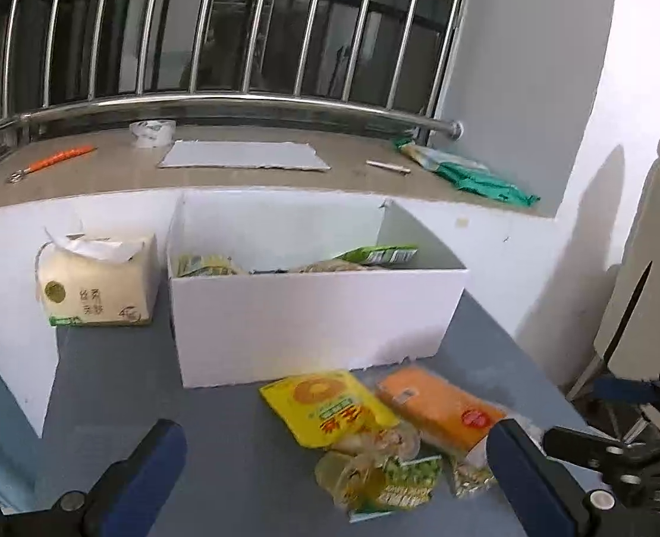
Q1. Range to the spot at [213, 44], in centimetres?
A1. The camera is 73.0 centimetres from the spot at [213, 44].

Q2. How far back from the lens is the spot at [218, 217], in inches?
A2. Roughly 17.4 inches from the viewpoint.

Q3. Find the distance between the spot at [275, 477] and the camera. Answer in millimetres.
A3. Looks like 246 millimetres.

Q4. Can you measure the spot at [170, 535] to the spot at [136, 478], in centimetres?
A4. 18.8 centimetres

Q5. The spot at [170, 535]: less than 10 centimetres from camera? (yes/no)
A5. No.

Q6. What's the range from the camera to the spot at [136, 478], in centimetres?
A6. The camera is 6.8 centimetres from the spot at [136, 478].

